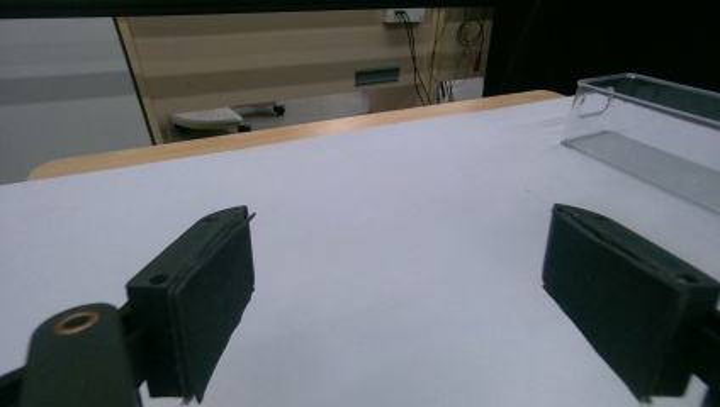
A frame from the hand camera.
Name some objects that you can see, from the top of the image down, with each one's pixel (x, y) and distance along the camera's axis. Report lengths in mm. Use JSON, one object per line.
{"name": "black cable", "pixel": [471, 44], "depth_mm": 1686}
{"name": "black cable", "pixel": [421, 92], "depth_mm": 1714}
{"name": "clear plastic container", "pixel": [666, 134], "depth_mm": 341}

